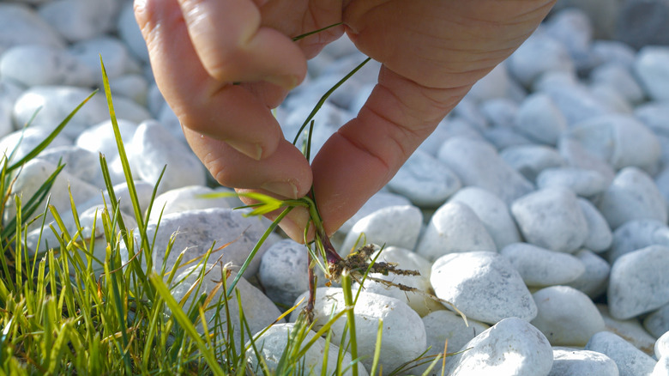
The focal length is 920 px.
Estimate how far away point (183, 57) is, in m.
0.217
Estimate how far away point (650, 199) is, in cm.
39.7
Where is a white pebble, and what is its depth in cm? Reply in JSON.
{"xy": [482, 287], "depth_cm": 27.8}
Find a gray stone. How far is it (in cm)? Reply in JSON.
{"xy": [207, 237], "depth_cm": 29.7}
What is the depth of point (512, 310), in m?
0.277
